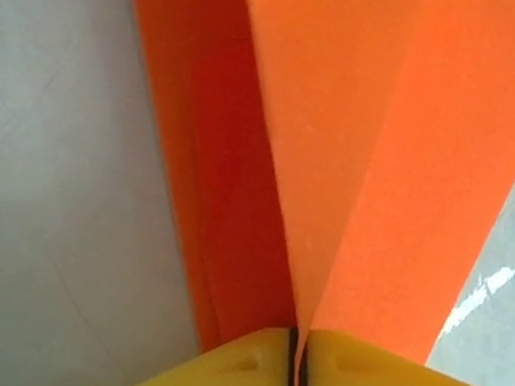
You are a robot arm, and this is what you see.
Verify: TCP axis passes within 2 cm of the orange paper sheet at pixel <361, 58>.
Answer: No
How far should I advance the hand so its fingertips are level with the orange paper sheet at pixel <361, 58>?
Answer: Approximately 2 cm
